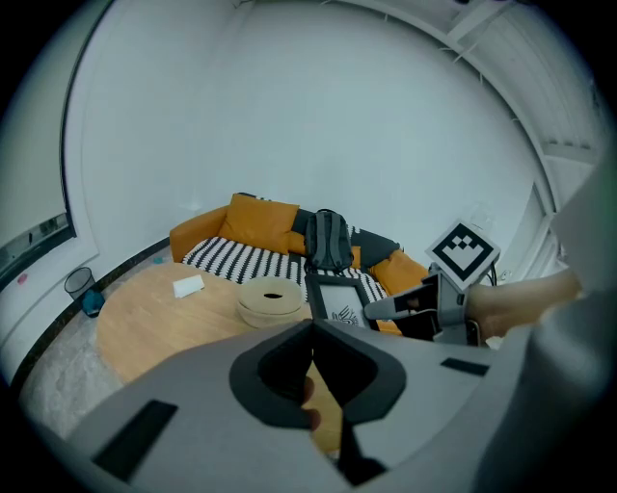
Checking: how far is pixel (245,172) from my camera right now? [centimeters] Maybe 109.4 cm.
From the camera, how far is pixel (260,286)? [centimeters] Approximately 50.2 cm.
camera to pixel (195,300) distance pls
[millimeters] Close to 440 mm.
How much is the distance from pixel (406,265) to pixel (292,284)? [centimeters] Somewhere around 94.0 cm.
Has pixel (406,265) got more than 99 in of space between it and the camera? No
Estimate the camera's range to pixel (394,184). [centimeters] It's 105.1 cm away.
